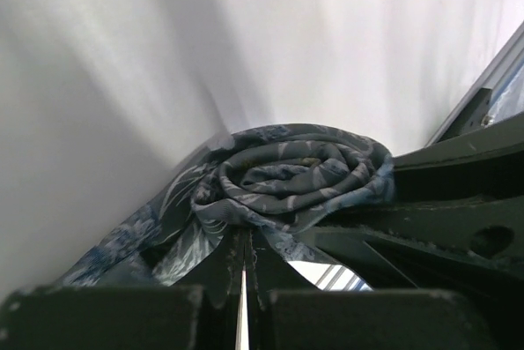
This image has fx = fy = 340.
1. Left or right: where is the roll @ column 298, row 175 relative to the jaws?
right
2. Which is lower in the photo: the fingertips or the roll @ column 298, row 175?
the fingertips
